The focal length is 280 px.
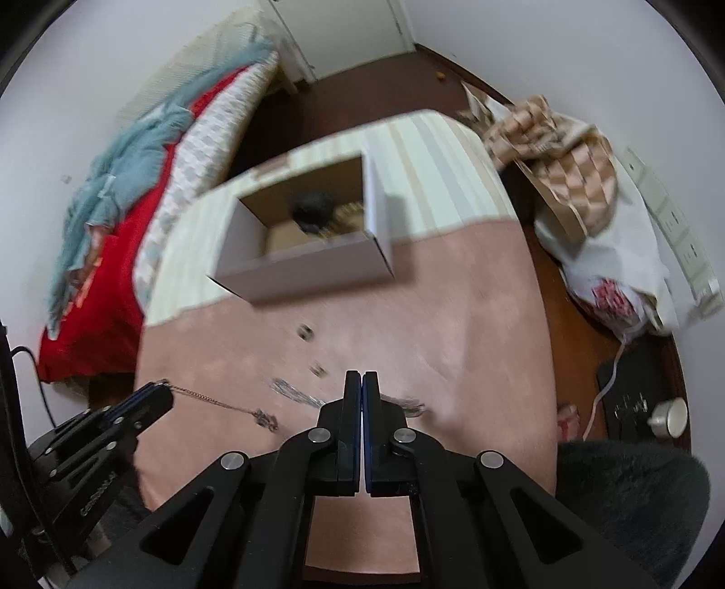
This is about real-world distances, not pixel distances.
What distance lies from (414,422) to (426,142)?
1.164ft

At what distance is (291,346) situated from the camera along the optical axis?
0.285 m

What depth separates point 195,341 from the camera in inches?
13.39

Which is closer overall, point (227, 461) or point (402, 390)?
point (227, 461)

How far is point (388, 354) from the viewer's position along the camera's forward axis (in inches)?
9.81

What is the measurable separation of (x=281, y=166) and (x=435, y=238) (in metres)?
0.318

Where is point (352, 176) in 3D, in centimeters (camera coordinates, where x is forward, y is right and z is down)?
(29.5, -1.0, -15.1)

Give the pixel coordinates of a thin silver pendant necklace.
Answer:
[217, 401]

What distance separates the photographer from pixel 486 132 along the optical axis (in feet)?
2.057

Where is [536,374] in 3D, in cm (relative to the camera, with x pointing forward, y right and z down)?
(19.8, 14.9, 5.7)

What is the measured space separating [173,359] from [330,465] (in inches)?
15.09

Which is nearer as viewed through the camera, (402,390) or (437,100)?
(402,390)

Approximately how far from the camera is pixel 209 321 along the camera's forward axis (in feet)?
1.124

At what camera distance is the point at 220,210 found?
0.444 m

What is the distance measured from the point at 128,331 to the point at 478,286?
0.728 metres

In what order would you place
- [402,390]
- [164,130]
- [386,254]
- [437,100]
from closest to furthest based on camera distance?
1. [402,390]
2. [386,254]
3. [164,130]
4. [437,100]

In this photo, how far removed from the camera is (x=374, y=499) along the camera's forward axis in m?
0.201

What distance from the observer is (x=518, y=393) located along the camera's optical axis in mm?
198
